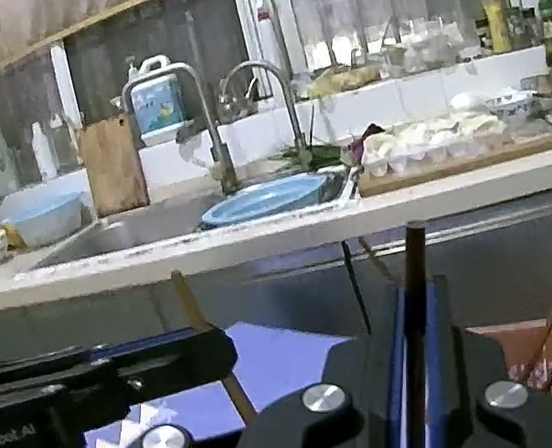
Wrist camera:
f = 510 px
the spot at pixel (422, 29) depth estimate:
1.21 m
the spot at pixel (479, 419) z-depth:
0.08 m
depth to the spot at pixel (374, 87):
1.25 m
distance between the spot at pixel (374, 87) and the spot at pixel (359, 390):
1.25 m
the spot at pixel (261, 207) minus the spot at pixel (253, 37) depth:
-0.33 m
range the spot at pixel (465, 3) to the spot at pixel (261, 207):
0.90 m
